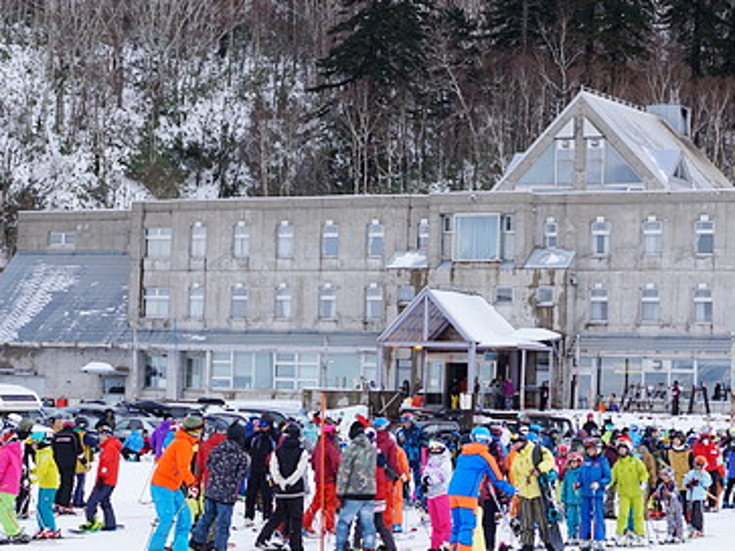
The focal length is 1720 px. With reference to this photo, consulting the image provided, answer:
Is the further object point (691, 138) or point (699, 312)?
point (691, 138)

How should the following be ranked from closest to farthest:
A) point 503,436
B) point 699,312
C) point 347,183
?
point 503,436 < point 699,312 < point 347,183

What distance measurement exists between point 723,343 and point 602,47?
1007 inches

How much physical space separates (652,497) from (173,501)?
9366 millimetres

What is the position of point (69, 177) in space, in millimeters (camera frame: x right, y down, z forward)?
(-13590, -4470, 80195)

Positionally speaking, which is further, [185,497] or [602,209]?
[602,209]

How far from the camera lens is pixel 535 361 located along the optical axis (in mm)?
56274

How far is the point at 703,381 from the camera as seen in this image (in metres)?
53.9

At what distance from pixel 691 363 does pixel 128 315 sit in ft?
67.6

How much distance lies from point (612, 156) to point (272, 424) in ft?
126

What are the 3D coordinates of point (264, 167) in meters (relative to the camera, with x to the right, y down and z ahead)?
(-4.47, -4.70, 75.60)

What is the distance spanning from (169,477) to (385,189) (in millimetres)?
60654

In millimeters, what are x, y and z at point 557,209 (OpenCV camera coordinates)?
(6303, -2186, 56816)

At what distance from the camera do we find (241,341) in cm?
6036

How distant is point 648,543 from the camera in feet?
73.9

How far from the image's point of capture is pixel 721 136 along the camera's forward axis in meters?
73.8

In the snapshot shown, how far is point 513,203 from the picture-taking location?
56930 mm

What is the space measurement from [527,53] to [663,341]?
26557mm

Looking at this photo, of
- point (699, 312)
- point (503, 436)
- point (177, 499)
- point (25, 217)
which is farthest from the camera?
point (25, 217)

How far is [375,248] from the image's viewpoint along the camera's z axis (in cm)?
5907

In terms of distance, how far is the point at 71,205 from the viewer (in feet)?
257

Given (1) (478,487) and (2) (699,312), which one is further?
(2) (699,312)

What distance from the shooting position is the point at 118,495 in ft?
96.0
